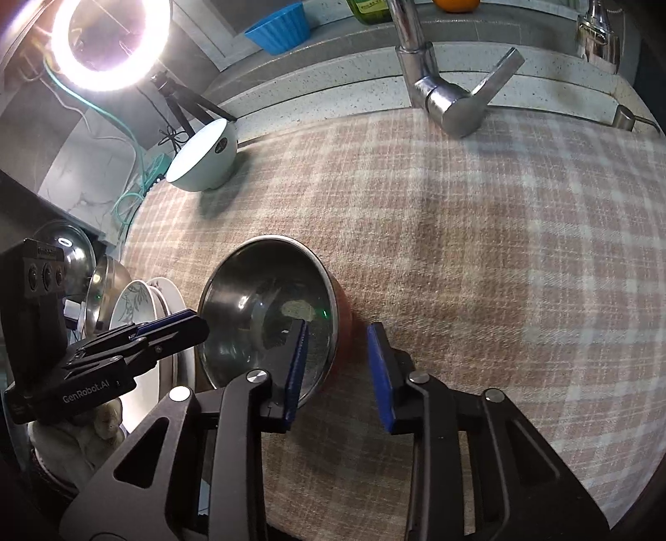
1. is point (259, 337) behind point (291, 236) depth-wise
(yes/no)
no
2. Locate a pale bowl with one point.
(204, 162)
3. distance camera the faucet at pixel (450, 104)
15.7 cm
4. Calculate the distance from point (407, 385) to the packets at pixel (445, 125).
not in this picture
